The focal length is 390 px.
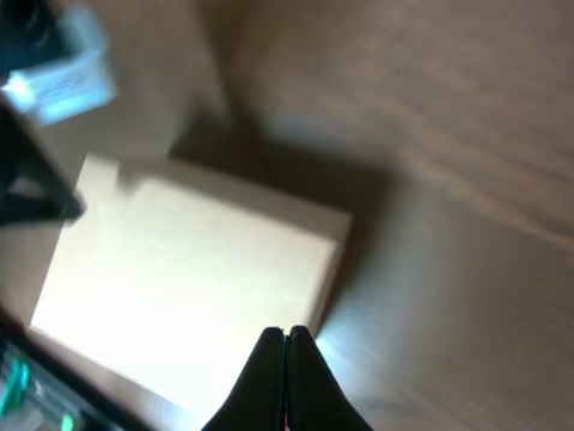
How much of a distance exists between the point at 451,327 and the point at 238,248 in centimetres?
19.9

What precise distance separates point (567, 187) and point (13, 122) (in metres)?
0.359

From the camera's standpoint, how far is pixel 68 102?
0.179 m

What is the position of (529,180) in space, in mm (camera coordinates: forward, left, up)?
(292, -183, 27)

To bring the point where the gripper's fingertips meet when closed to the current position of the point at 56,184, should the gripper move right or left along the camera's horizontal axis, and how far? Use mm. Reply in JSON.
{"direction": "left", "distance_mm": 127}

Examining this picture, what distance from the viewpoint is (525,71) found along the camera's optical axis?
281 mm

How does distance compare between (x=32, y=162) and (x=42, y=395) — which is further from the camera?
(x=42, y=395)

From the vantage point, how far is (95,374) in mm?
460

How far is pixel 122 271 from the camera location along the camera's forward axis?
0.272m

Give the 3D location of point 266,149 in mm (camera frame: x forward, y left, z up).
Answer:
(349, 19, 60)

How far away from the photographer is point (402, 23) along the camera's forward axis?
0.300 m

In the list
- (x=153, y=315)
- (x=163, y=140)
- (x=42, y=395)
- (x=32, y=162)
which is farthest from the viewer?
(x=42, y=395)

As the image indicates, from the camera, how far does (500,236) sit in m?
0.304

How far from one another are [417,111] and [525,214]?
0.114m

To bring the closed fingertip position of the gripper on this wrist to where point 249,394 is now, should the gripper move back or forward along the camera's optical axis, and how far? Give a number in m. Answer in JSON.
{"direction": "back", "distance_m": 0.028}

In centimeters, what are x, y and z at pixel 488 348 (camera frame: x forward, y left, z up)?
(32.1, -16.7, -11.0)

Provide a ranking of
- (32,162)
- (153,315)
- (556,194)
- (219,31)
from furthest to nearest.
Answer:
(219,31) → (556,194) → (153,315) → (32,162)

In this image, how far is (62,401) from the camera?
0.458 metres

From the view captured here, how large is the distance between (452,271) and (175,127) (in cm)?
28.1

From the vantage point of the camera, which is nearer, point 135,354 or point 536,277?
point 135,354

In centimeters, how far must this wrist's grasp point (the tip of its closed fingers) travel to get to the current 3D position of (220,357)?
17.8

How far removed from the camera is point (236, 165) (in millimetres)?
360

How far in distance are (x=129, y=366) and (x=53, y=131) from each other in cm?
28.4

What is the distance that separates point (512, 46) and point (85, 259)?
34.6 centimetres

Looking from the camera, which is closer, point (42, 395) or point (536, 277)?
point (536, 277)

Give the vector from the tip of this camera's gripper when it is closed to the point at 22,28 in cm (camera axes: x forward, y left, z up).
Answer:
(6.8, 11.2, 11.4)

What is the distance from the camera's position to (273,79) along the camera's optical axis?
337mm
